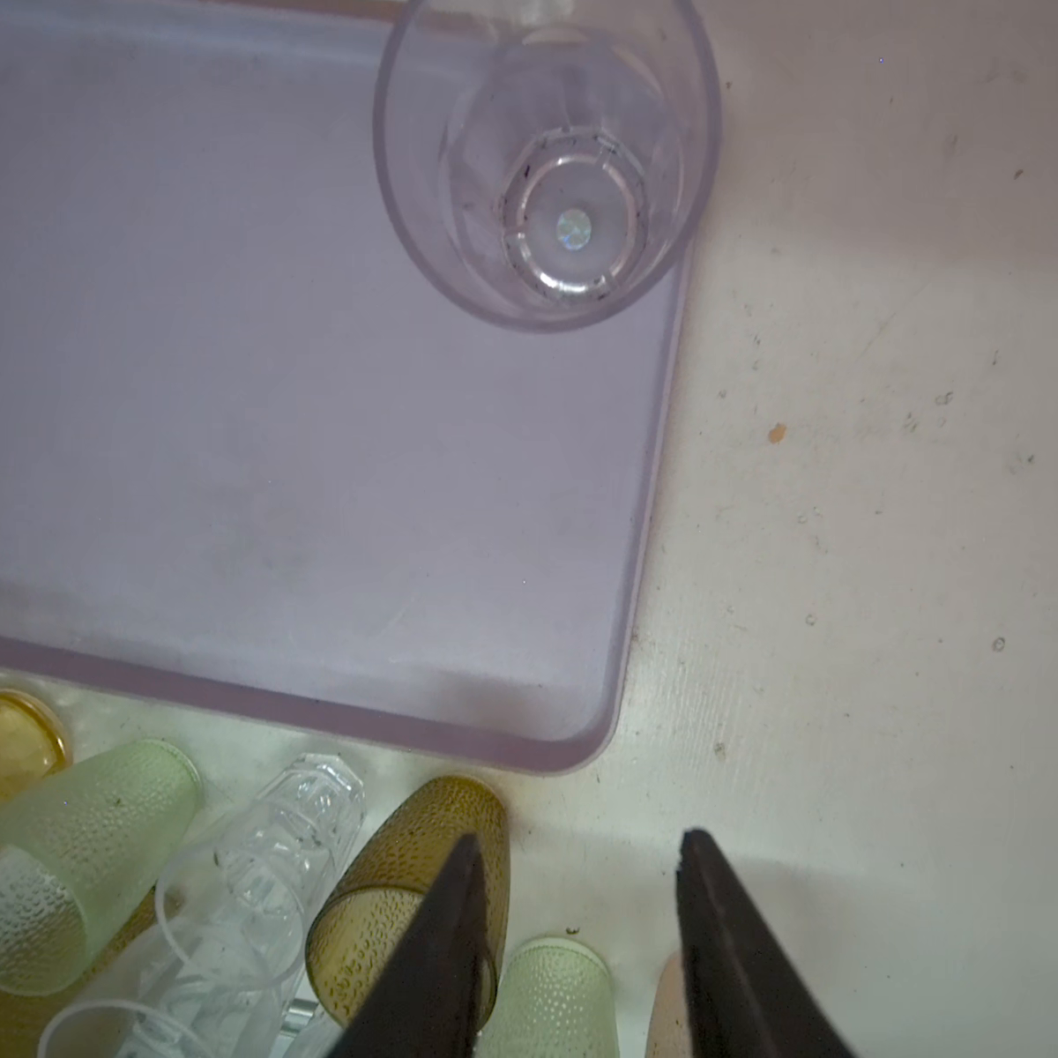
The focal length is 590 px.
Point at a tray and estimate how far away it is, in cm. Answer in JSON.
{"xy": [197, 472], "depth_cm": 26.7}
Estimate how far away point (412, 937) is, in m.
0.070
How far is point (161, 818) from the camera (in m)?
0.277
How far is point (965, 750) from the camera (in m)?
0.264
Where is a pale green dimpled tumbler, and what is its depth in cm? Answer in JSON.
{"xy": [80, 850], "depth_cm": 23.6}
